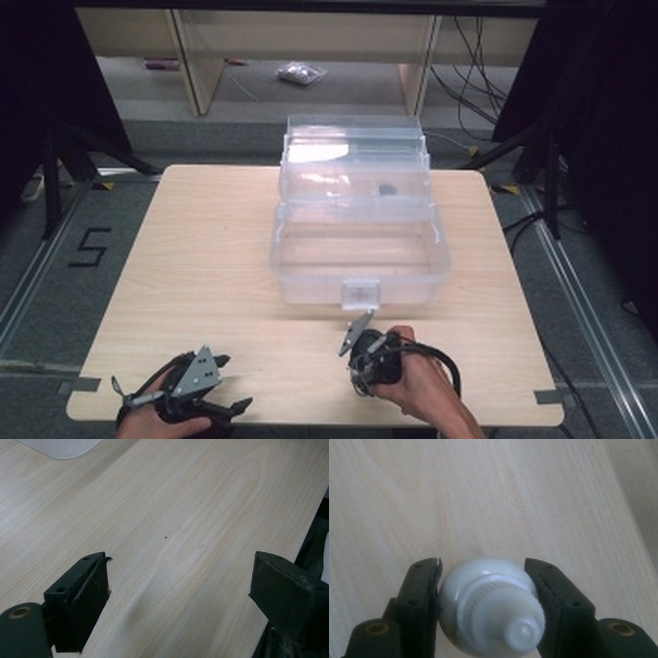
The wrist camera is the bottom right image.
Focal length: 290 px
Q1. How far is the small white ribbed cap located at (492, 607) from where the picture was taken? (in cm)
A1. 7.3

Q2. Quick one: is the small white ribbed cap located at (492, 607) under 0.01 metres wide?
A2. No

